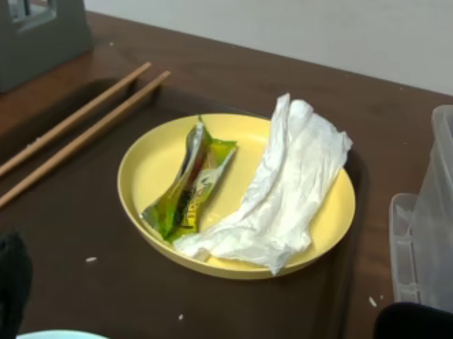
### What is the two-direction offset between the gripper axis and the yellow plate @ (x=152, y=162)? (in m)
Left: 0.079 m, then down: 0.127 m.

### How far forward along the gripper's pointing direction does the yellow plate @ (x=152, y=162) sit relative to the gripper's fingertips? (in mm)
Around 251 mm.

